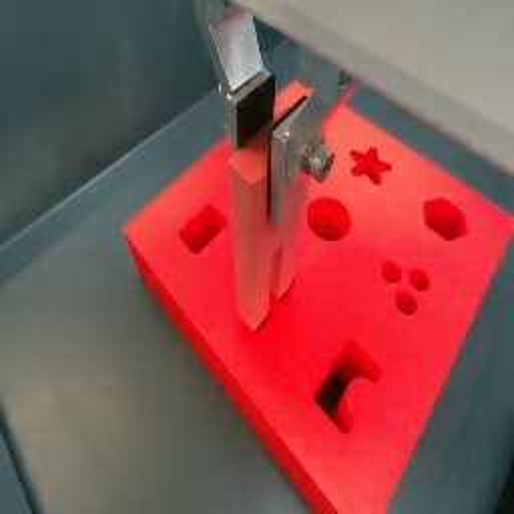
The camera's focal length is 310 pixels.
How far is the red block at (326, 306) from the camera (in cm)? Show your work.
True size ≈ 24.1 cm
Edges: (223, 386), (475, 193)
Size in pixels = √((475 - 223)² + (386 - 193)²) = 317 px
Depth = focal length × true size / size in pixels = 310 × 24.1 / 317 = 23.6 cm
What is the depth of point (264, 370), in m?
0.198
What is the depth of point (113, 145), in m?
0.349
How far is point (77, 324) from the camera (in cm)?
26.6
